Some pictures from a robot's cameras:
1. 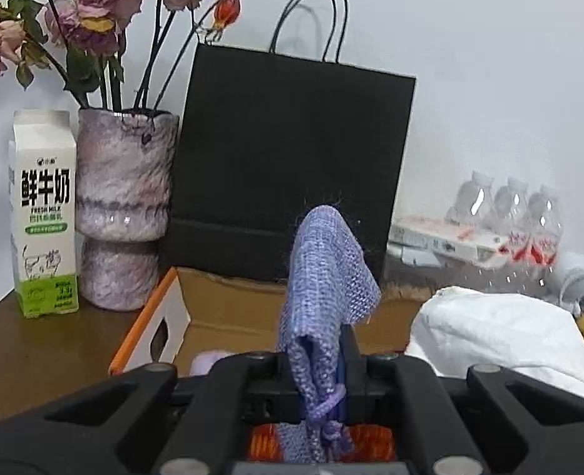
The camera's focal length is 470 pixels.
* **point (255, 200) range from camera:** 53 centimetres.
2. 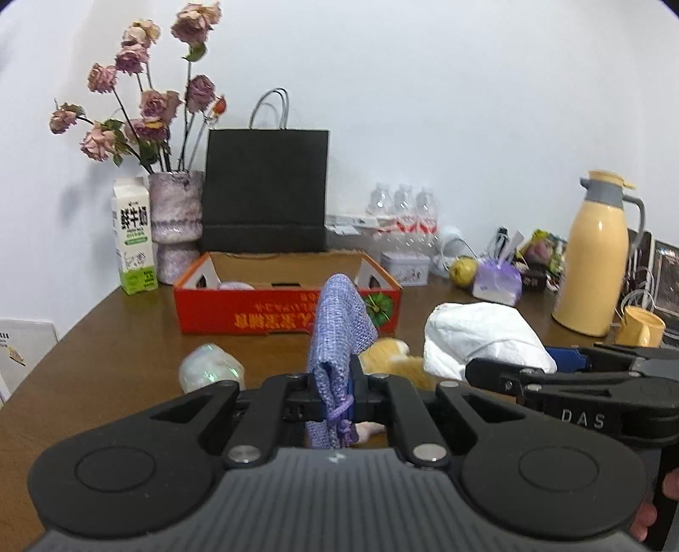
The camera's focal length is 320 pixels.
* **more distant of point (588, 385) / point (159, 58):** Point (159, 58).
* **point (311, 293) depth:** 44 centimetres.
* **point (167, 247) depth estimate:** 60 centimetres.
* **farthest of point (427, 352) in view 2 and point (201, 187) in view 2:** Point (201, 187) in view 2.
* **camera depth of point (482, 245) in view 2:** 89 centimetres.
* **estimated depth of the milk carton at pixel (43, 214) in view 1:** 47 centimetres.
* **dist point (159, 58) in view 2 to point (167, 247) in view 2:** 50 centimetres.
